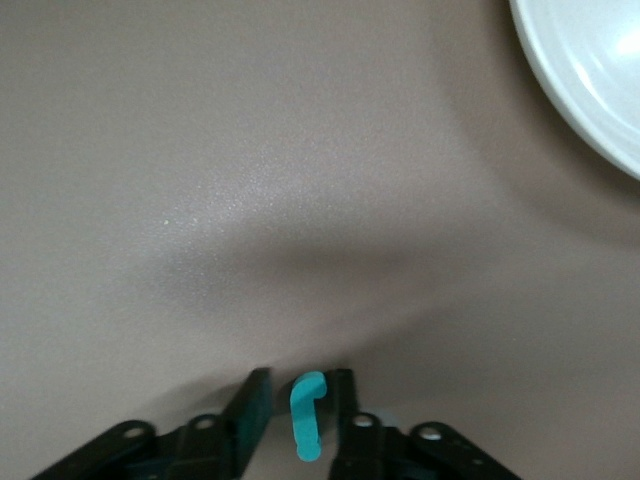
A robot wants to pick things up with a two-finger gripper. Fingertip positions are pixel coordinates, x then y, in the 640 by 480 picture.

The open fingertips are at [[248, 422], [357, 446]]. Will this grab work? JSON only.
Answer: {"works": true}

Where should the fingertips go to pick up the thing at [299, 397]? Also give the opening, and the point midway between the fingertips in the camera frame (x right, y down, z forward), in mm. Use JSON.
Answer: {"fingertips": [[262, 407], [351, 414]], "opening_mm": 36, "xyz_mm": [-7, 68, 157]}

